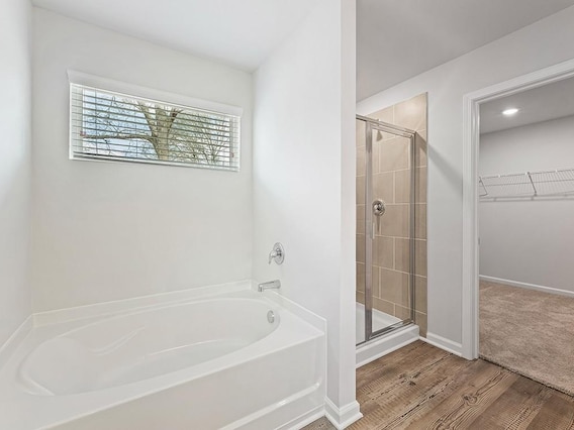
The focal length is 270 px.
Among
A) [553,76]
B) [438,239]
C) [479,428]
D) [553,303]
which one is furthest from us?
[553,303]

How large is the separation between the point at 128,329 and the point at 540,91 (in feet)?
14.3

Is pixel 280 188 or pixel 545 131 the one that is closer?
pixel 280 188

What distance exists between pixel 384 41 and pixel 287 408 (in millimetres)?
2515

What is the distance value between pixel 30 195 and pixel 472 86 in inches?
125

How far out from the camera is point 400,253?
2546mm

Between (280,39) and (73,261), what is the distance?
2.12 metres

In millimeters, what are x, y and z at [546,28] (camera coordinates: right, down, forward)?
(1694, -1218, 1743)

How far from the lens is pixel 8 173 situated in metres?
1.36

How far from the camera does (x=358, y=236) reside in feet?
7.86

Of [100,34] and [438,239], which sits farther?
[438,239]

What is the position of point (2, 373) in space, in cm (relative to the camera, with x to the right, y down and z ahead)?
(-128, 71, 123)

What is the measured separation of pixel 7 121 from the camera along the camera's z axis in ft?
4.39

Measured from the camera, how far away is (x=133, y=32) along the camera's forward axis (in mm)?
1933

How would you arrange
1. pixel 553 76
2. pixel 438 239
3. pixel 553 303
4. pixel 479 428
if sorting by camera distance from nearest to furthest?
pixel 479 428
pixel 553 76
pixel 438 239
pixel 553 303

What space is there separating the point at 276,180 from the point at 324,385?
4.62 ft

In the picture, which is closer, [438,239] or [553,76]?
[553,76]

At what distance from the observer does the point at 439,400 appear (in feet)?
5.34

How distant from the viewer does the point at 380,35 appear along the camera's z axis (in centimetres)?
196

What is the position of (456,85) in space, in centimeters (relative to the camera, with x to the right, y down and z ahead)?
(139, -107, 220)

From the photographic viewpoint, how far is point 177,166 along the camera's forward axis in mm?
2151

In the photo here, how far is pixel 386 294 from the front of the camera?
2573mm

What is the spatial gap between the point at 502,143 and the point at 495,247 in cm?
166
